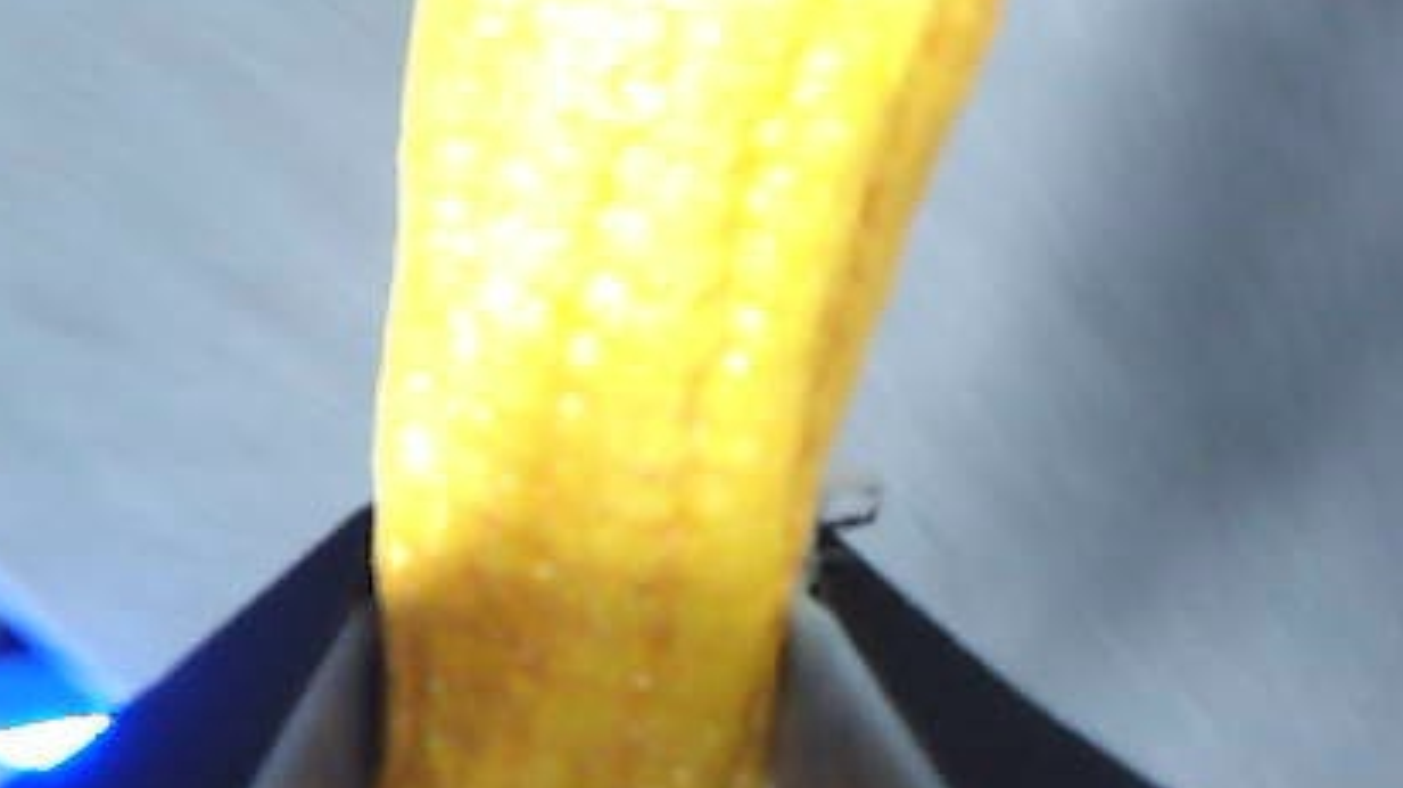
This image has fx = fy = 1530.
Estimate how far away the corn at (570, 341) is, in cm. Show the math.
Real span ≈ 3.1 cm
Opposite edges: (386, 325), (858, 366)
Apparent span = √((858 - 386)² + (366 - 325)²) = 474 px
Distance from the camera = focal length · real span / apparent span = 1530 · 3.1 / 474 = 10.0 cm
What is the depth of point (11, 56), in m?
0.311
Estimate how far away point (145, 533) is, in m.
0.300
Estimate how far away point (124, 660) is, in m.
0.299
